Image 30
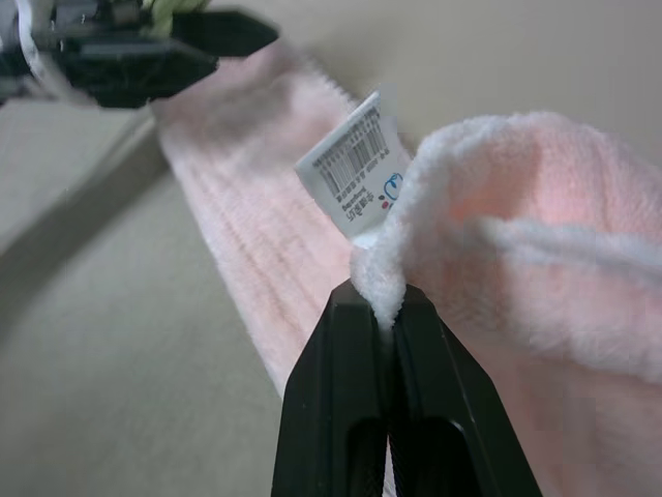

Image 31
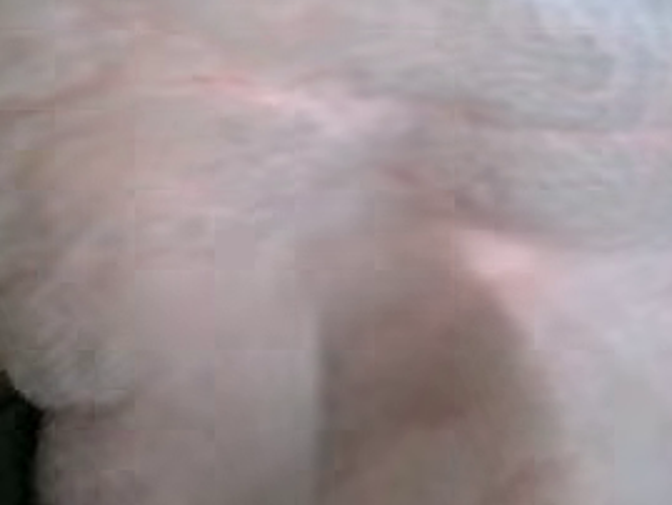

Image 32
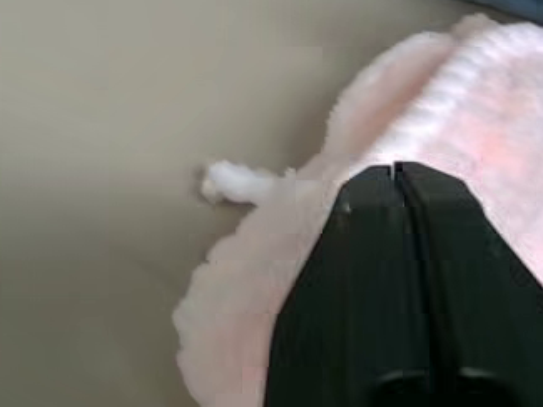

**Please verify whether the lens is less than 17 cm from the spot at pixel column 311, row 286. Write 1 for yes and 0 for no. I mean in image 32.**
1

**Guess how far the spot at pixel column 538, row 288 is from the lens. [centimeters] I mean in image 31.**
12.8

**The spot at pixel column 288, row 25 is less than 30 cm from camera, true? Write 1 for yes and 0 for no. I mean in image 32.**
1

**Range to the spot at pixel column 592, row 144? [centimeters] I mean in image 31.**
11.1

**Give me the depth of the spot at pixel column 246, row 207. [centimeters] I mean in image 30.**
22.0

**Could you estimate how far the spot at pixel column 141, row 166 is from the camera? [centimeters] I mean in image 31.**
7.8

